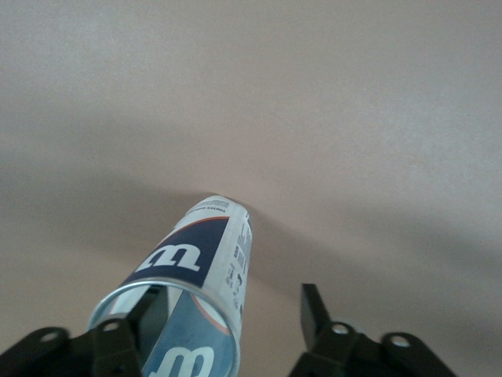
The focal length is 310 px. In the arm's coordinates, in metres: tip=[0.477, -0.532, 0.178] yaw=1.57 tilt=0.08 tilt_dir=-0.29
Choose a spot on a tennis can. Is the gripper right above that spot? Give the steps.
Tennis can: at (208, 254)
Where the gripper would land: (234, 306)
Offset right in the image ≈ -0.016 m
Offset up in the image ≈ 0.022 m
Image right, in the arm's axes = (cos(yaw), sin(yaw)) = (cos(1.57), sin(1.57)) = (0.001, 1.000)
Image up, in the arm's axes = (-sin(yaw), cos(yaw)) = (-1.000, 0.001)
Move = offset right × image right + offset up × image up = -0.016 × (0.001, 1.000) + 0.022 × (-1.000, 0.001) = (-0.022, -0.016) m
Goal = tip + move = (0.477, -0.532) + (-0.022, -0.016) = (0.455, -0.548) m
Distance to move = √((-0.022)² + (-0.016)²) = 0.027 m
Lined up (within 0.02 m)? 0.027 ≥ 0.02, so no
